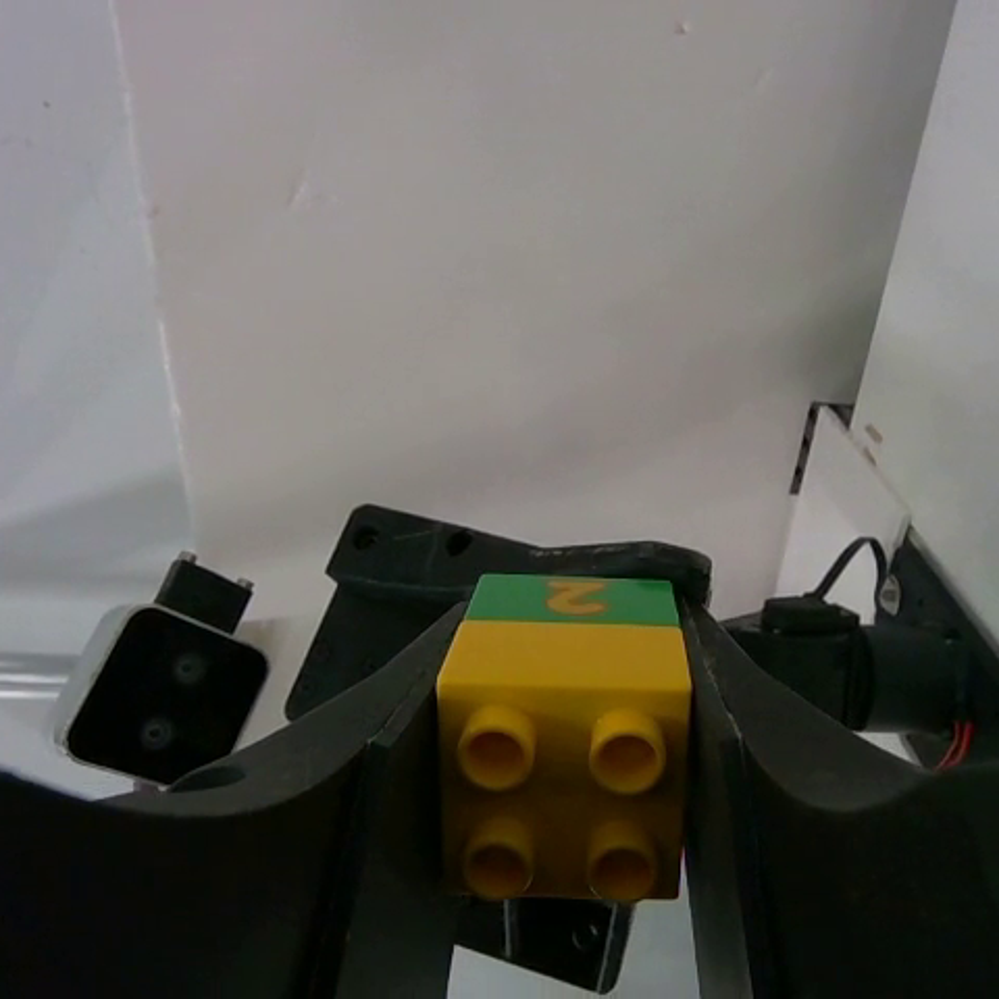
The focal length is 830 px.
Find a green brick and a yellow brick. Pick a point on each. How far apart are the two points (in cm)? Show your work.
Green brick: pixel (569, 600), depth ≈ 12.4 cm
Yellow brick: pixel (565, 741), depth ≈ 9.9 cm
Difference in the image plane ≈ 1.4 cm
Depth difference = 12.4 - 9.9 = 2.5 cm
Total distance = √(difference in the image plane² + depth difference²) = √(1.4² + 2.5²) = 2.9 cm
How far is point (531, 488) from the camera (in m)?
0.745
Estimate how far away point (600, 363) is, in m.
0.695
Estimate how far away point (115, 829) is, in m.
0.042
